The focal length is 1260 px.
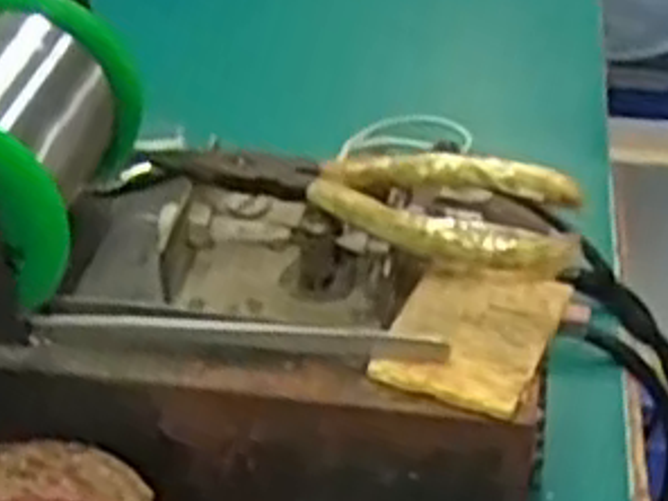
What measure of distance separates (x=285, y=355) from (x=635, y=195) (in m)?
0.98

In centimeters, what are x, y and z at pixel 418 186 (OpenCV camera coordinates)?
(2.5, -1.9, 37.3)

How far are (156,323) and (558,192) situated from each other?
12.0 cm

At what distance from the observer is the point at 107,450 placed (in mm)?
353

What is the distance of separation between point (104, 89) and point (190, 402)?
97mm

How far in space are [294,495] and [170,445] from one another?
0.04m

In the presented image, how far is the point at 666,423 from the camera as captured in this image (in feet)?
1.49

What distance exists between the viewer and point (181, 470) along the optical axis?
14.11 inches

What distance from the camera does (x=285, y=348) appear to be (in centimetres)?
34.7

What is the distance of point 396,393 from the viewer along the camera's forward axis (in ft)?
1.10

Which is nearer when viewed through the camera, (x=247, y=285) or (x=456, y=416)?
(x=456, y=416)

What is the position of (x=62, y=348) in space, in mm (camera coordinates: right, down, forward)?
(-75, 27, 352)

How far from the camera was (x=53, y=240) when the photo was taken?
336 millimetres

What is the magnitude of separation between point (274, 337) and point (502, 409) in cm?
6.5

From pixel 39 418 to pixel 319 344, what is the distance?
0.270 feet

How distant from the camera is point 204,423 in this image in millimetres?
346

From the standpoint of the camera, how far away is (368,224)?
0.35 meters

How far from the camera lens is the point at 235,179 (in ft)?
1.20

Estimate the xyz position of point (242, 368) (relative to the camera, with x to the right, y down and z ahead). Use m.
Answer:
(-0.025, 0.032, 0.345)
